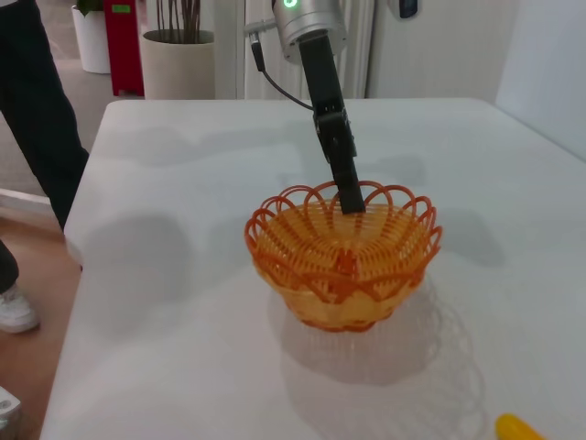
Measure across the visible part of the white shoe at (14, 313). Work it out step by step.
Physical span ≈ 11.6 cm
Endpoints: (4, 293), (23, 331)
Apparent span = sqrt((23 - 4)^2 + (331 - 293)^2) = 42 px
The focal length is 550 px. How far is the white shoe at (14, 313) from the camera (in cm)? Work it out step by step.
Depth = focal length * physical span / apparent span = 550 * 11.6 / 42 = 151.9 cm
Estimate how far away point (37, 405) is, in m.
1.300
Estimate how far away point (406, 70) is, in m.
1.450
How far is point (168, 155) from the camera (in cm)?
65.3
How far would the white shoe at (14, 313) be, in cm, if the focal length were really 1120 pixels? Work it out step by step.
Depth = focal length * physical span / apparent span = 1120 * 11.6 / 42 = 309.3 cm
